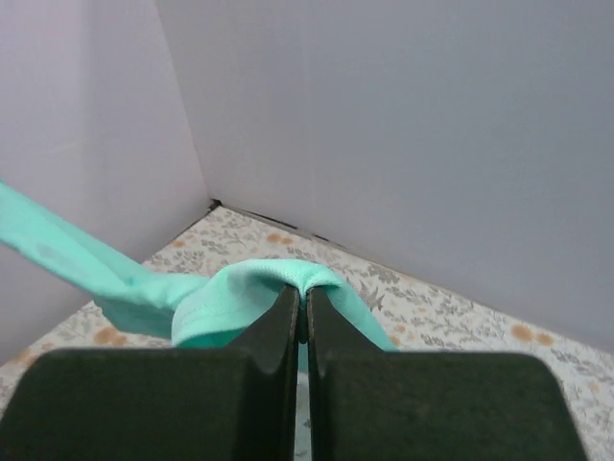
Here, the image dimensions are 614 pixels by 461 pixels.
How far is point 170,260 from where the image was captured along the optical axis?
3.171 feet

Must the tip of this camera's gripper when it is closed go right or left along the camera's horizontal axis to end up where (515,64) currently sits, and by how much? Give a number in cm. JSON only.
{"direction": "right", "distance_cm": 30.6}

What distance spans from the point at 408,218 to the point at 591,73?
1.301 feet

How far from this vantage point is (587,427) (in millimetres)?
596

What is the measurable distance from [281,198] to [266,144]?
15.5 centimetres

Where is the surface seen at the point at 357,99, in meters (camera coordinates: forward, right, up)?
(0.724, 0.096, 0.260)

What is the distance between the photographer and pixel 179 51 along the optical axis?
0.893 meters

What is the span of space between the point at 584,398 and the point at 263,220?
808 millimetres

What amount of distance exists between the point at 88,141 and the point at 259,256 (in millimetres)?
462

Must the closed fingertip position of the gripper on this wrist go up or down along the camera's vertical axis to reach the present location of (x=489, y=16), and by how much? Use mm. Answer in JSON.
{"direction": "up", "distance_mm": 329}

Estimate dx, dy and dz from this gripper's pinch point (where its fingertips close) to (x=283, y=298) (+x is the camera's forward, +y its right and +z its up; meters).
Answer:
(-0.034, -0.006, 0.000)

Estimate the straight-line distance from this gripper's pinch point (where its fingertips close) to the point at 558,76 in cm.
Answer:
56.8

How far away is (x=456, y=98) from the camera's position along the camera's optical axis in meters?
0.619

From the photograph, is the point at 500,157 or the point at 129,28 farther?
the point at 129,28

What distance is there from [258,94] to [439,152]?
0.425 meters

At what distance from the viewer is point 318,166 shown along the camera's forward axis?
0.879m

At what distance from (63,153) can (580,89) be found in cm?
92.1

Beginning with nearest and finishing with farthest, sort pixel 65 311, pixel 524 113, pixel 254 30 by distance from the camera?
pixel 524 113
pixel 254 30
pixel 65 311

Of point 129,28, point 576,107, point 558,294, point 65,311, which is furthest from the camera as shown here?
point 65,311

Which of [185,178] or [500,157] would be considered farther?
[185,178]

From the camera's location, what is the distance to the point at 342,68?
0.707m

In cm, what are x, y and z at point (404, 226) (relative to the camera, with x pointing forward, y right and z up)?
(82.9, 21.3, 1.9)

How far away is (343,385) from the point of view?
0.033 metres

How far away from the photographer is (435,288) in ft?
2.760

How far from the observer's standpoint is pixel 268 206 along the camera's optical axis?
1.071m

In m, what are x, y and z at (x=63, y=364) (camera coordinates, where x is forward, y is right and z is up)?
(0.033, -0.022, -0.012)
